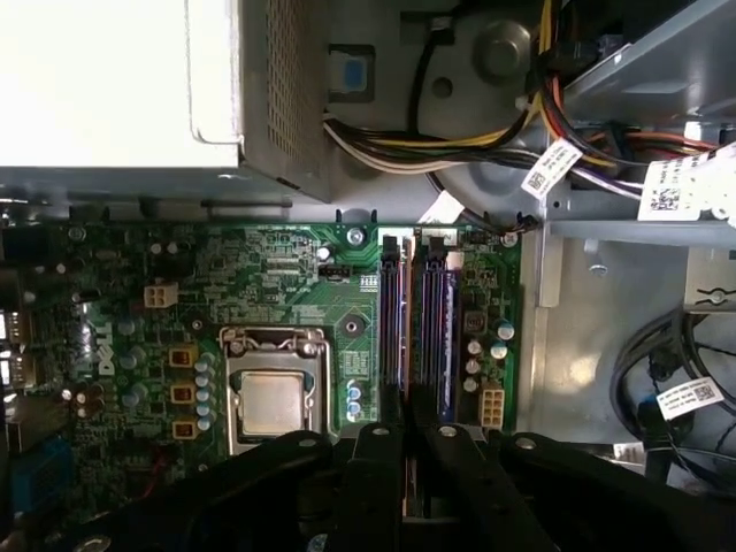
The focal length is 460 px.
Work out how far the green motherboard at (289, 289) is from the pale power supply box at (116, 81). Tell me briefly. Around 152 millimetres.
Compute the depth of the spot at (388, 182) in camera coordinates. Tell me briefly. About 220 millimetres.
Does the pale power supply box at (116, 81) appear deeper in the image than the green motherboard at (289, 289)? no
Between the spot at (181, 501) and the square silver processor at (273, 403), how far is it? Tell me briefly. 137 millimetres or so.
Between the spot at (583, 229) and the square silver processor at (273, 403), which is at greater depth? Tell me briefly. The more distant is the square silver processor at (273, 403).
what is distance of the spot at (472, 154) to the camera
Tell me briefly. Maybe 207 millimetres.
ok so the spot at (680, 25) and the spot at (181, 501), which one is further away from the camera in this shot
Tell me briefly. That would be the spot at (680, 25).
